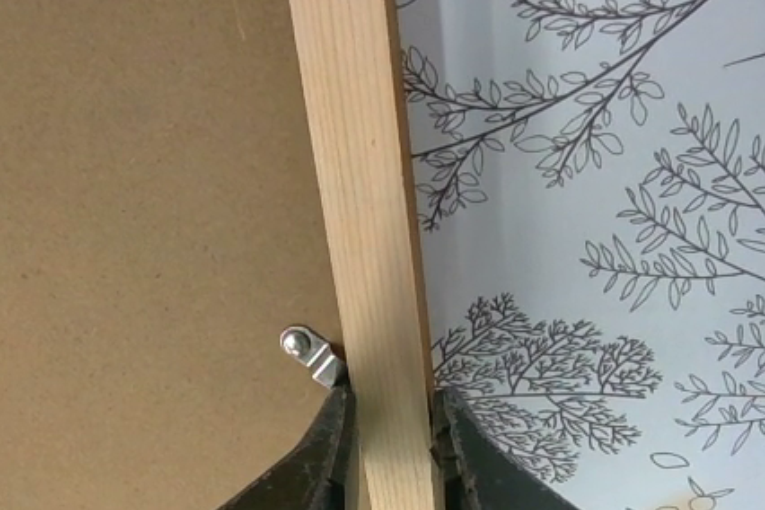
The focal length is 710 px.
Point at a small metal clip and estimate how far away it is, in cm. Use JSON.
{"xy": [304, 342], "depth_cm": 15.3}
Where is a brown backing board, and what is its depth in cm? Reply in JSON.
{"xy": [83, 237], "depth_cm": 14.7}
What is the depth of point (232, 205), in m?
0.14
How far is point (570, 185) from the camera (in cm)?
13.9
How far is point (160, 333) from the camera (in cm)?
15.6
